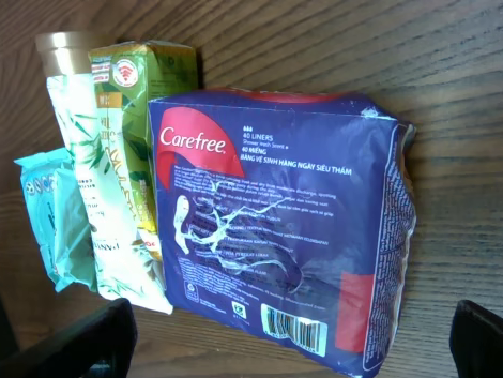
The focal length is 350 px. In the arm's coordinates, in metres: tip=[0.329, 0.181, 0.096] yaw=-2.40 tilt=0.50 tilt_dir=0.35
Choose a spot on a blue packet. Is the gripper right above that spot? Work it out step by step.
Blue packet: at (60, 224)
Where the gripper would land: (345, 255)
Offset right in the picture ~ -0.256 m
Offset up in the picture ~ -0.040 m, ignoring height (the point only appears above the landing spot because of the viewpoint)
Picture right, in the arm's axes = (cos(yaw), sin(yaw)) = (cos(-2.40), sin(-2.40)) = (-0.737, -0.675)
Picture up, in the arm's axes = (-sin(yaw), cos(yaw)) = (0.675, -0.737)
Move = offset right * picture right + offset up * picture up = -0.256 * (-0.737, -0.675) + (-0.040) * (0.675, -0.737) = (0.162, 0.202) m
New position = tip + move = (0.329, 0.181) + (0.162, 0.202) = (0.491, 0.383) m
Distance to move = sqrt(0.162**2 + 0.202**2) = 0.259 m
Lined up (within 0.02 m)? 0.259 >= 0.02, so no
